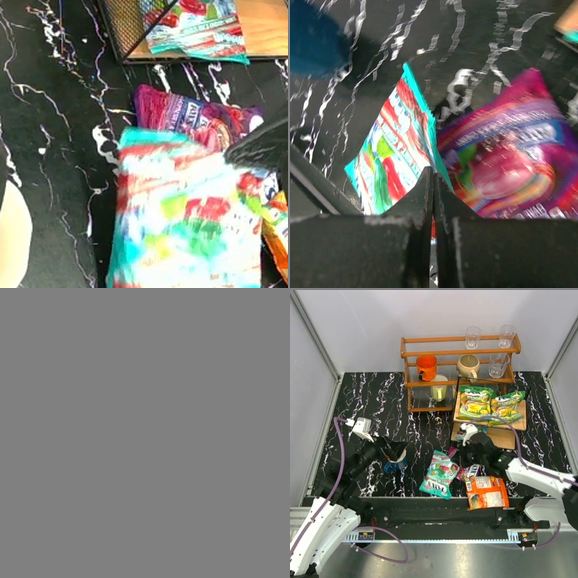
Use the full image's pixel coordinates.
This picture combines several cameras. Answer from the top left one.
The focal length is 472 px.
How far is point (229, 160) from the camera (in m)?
0.367
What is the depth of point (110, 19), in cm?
47.6
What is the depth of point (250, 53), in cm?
55.9
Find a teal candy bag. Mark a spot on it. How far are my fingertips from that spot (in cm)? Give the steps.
Where the fingertips would meet: pixel (146, 156), depth: about 14.9 cm
Teal candy bag: pixel (181, 253), depth: about 36.0 cm
Ahead = object depth - fingertip depth = 36.0 - 14.9 = 21.1 cm
Right of the fingertips: about 2.4 cm
Down from the fingertips: about 10.3 cm
Straight-line distance = sqrt(ahead^2 + right^2 + down^2) = sqrt(21.1^2 + 2.4^2 + 10.3^2) = 23.6 cm
